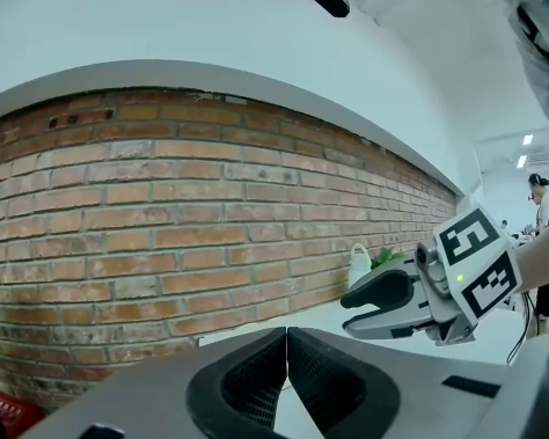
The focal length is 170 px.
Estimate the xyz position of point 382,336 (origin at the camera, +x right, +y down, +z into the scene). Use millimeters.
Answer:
(119, 126, 145)

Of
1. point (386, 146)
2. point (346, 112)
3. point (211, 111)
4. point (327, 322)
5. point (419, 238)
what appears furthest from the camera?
point (419, 238)

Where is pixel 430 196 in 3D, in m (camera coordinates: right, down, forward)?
(1.323, -0.241, 1.192)

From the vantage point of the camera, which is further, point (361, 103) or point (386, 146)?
point (386, 146)

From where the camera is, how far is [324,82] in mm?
525

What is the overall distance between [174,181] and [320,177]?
19.55 inches

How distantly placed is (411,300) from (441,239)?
76 mm

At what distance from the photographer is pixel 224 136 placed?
1.707ft

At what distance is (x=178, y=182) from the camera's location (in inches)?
17.85

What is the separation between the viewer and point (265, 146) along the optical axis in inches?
22.69

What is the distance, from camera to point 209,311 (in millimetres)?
437

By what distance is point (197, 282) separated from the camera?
438 mm

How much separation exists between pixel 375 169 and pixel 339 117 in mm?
375

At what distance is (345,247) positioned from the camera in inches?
26.63

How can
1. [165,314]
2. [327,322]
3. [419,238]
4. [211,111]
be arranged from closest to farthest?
[165,314] < [327,322] < [211,111] < [419,238]

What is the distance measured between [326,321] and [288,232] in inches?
12.39

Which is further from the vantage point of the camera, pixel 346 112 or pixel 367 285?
pixel 346 112

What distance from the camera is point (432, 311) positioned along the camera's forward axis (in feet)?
0.40

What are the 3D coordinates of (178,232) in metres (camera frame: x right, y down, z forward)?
(-0.255, 0.029, 0.437)

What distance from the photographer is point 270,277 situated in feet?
1.72

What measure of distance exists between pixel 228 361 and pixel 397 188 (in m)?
1.18

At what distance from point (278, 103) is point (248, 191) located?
0.33m

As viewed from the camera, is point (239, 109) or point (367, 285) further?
point (239, 109)
